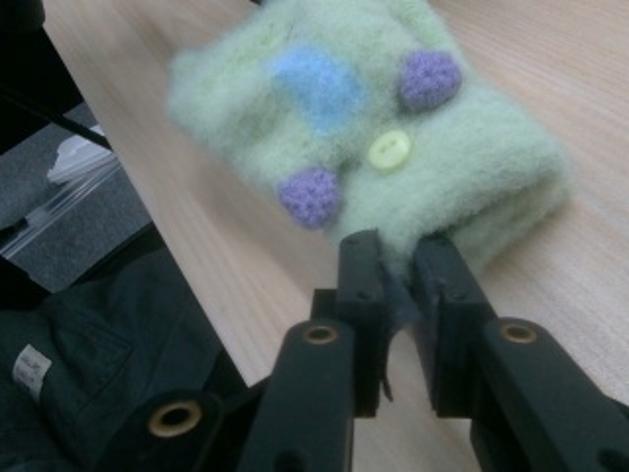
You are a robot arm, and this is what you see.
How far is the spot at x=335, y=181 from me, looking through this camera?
93 millimetres
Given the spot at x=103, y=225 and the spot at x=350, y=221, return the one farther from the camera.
the spot at x=103, y=225
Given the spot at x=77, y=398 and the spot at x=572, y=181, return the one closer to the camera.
the spot at x=572, y=181
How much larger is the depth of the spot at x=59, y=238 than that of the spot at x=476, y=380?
1196 millimetres
